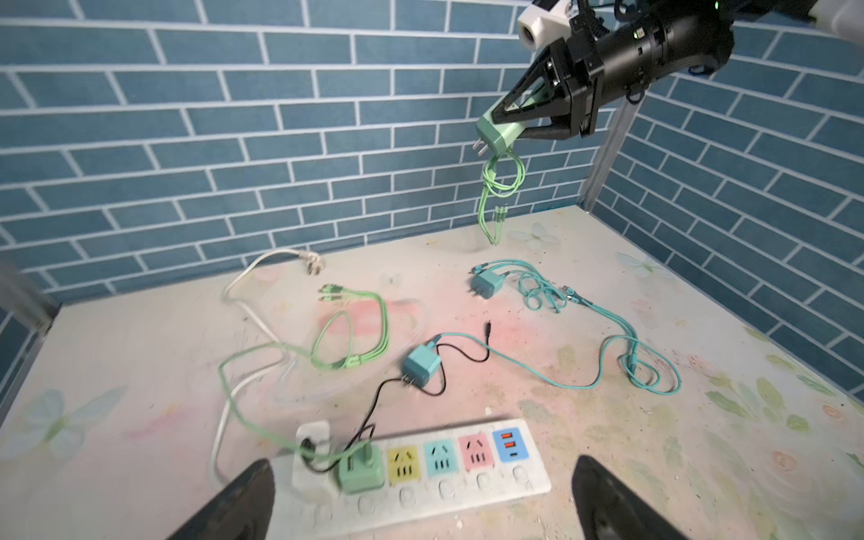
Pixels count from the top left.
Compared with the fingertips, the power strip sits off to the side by 5.4 cm right.
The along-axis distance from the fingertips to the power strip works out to 15.9 cm.
